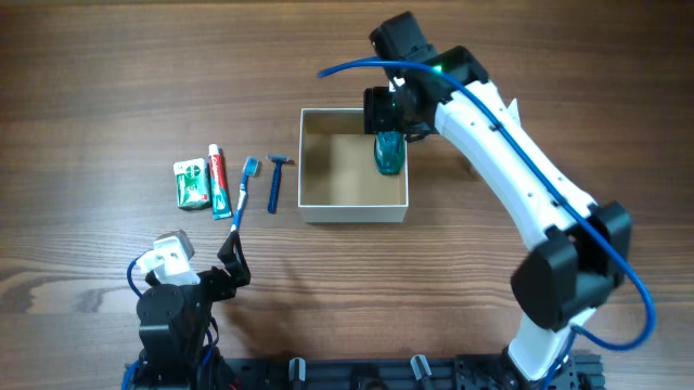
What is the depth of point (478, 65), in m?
0.530
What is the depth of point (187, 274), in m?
0.713
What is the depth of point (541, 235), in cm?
45.2
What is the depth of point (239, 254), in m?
0.762
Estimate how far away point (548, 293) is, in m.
0.457
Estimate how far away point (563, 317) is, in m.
0.484
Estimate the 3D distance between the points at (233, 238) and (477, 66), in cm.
43.6
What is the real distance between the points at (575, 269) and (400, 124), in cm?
33.0
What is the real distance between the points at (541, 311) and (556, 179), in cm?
13.2
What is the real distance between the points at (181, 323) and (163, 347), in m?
0.033
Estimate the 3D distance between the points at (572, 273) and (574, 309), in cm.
6.1
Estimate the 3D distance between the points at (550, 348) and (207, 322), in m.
0.443
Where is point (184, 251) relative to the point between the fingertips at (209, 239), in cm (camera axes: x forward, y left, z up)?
0.7, 4.2, -2.0
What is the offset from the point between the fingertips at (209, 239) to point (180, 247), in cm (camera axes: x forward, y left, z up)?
-0.2, 4.6, -1.2
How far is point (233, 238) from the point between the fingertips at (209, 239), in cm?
6.0
